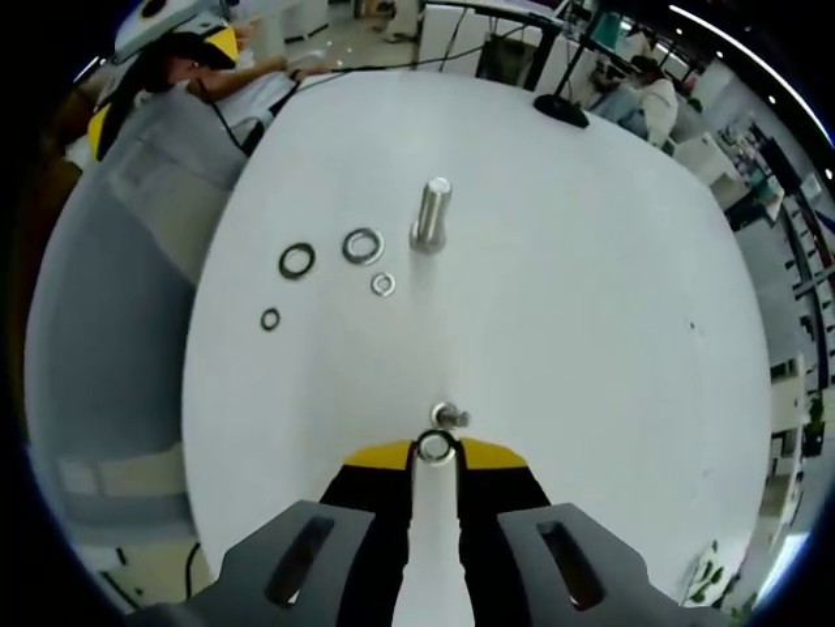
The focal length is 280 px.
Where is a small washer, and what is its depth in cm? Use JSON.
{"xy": [360, 234], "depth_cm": 22.7}
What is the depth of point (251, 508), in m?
0.146
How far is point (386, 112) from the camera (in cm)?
29.5
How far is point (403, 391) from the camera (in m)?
0.192
